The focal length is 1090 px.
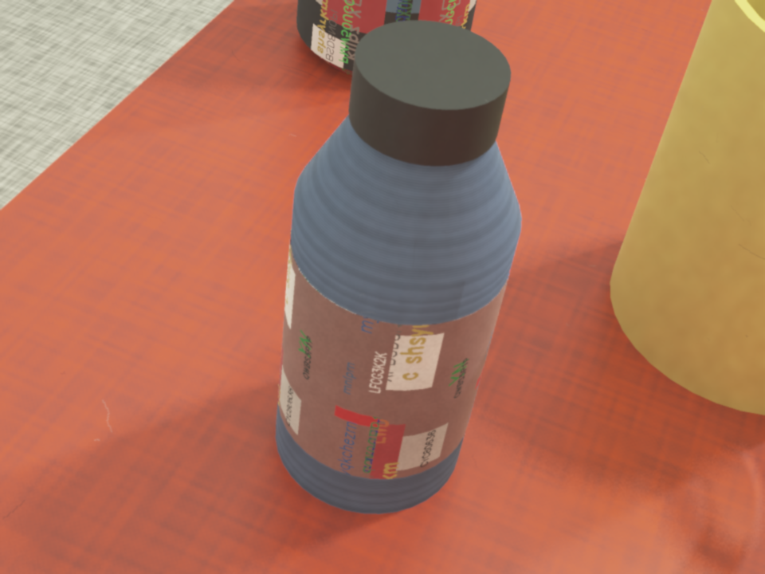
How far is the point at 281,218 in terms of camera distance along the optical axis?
13.53 inches

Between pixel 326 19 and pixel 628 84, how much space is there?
4.79 inches

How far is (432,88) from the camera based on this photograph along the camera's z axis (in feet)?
0.657

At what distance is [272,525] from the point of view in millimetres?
264

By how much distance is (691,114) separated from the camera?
0.915ft

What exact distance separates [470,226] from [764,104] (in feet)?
0.287

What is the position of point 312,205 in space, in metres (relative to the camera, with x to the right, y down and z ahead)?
(-0.014, -0.017, 0.220)

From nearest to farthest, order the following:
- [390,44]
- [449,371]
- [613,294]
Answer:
1. [390,44]
2. [449,371]
3. [613,294]

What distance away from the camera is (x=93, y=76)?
4.926ft

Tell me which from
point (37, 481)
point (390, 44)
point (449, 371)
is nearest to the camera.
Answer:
point (390, 44)

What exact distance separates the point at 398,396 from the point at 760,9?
15.6cm

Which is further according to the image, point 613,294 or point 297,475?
point 613,294

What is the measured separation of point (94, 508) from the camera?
262 mm

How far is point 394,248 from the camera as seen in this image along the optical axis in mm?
211

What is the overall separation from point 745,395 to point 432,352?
0.119 m

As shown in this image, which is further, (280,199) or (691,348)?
(280,199)

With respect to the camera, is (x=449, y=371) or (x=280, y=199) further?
(x=280, y=199)

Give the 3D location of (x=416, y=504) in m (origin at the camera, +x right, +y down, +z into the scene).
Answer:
(0.008, 0.054, 0.273)

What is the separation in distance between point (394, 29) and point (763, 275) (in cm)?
12.3

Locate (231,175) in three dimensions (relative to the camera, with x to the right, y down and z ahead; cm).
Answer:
(-4.9, -3.6, 35.6)

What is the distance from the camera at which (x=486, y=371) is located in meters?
0.308

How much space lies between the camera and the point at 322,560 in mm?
259

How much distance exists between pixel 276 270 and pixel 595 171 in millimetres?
124
